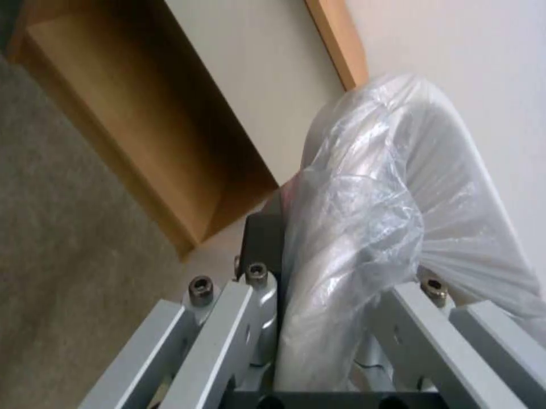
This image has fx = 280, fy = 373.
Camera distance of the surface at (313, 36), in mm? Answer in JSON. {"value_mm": 336}
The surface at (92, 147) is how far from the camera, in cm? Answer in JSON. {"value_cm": 50.9}
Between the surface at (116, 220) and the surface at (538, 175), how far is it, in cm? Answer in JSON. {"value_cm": 96.1}
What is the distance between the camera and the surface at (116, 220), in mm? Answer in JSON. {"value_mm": 504}
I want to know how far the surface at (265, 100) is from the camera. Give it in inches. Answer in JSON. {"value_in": 15.4}
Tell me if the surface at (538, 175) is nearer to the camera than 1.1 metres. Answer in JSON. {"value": true}
